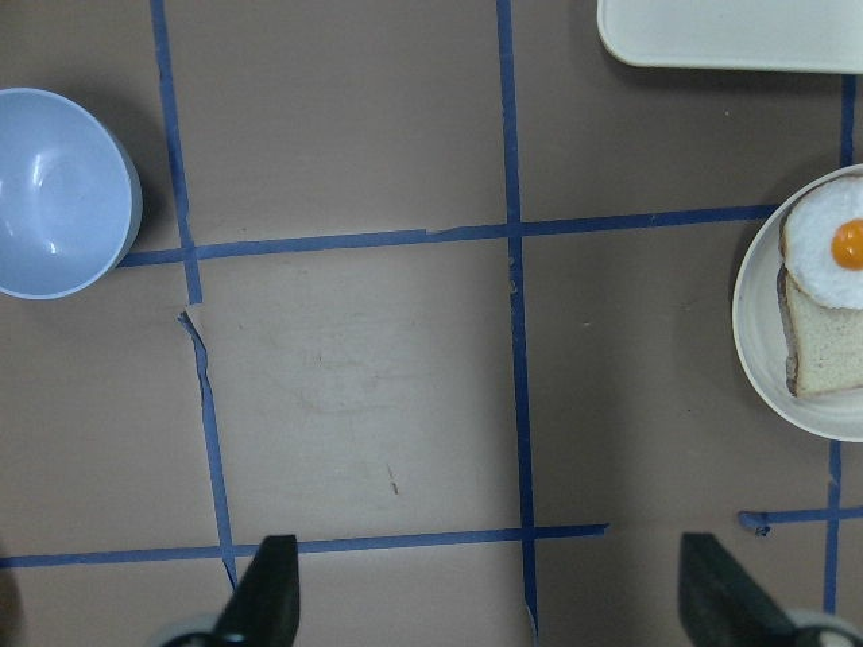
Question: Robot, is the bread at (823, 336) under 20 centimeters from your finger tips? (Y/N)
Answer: N

